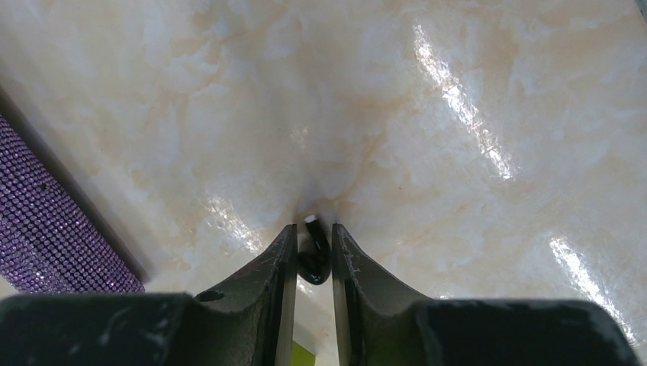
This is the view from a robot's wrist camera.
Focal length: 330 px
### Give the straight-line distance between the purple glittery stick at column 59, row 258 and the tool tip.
The separation between the fingertips and the purple glittery stick at column 59, row 258 measures 0.112 metres.

